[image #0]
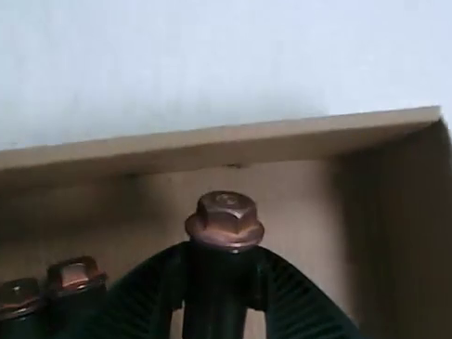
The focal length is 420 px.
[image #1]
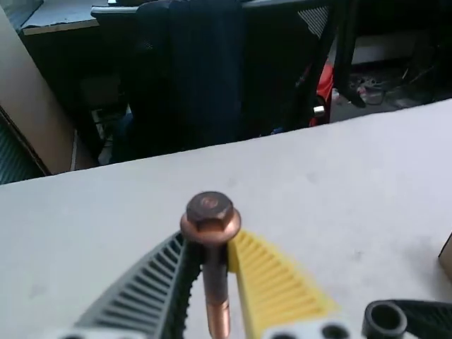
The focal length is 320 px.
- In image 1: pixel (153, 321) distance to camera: 8.2 centimetres
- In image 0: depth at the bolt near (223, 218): 11.6 centimetres
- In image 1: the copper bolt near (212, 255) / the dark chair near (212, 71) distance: 62.1 centimetres
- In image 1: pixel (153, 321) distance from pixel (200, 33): 63.5 centimetres
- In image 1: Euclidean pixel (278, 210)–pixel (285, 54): 47.2 centimetres
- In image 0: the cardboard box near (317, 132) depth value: 12.7 centimetres
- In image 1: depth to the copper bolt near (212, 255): 11.9 centimetres
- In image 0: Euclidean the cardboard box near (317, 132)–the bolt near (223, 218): 4.0 centimetres
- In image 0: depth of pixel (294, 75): 18.8 centimetres
